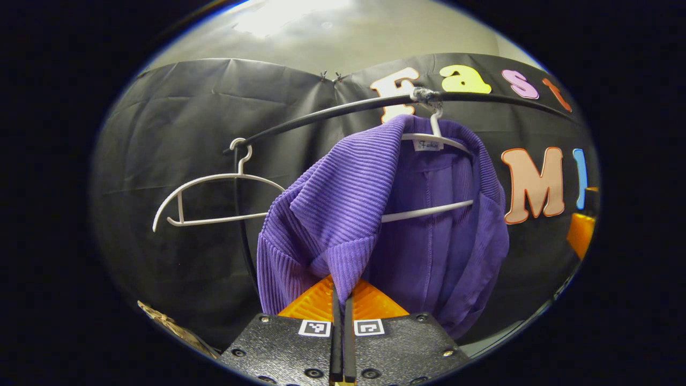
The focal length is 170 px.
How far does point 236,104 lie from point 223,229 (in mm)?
509

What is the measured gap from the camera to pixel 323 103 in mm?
800

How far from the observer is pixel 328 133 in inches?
30.42

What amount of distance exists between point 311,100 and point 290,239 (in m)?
0.864

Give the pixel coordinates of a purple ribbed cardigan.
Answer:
(429, 236)

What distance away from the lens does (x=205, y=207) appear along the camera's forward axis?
0.396 meters

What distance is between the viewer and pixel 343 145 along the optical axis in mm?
131

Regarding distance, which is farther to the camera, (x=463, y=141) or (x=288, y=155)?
(x=288, y=155)

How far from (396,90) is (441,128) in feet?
2.198

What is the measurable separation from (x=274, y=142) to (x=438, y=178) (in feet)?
1.878

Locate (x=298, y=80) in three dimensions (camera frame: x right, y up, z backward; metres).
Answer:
(-0.233, 0.695, -0.702)

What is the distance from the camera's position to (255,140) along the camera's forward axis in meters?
0.279

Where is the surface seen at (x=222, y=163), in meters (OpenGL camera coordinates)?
(-0.378, 0.113, -0.438)

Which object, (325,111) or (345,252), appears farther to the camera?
(325,111)

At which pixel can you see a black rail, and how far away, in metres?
(332, 110), 0.222 metres

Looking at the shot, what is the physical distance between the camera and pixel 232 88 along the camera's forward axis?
1.468 ft

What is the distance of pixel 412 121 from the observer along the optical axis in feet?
0.573

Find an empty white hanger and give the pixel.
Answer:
(214,198)

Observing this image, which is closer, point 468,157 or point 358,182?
point 358,182

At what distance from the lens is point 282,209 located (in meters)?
0.121
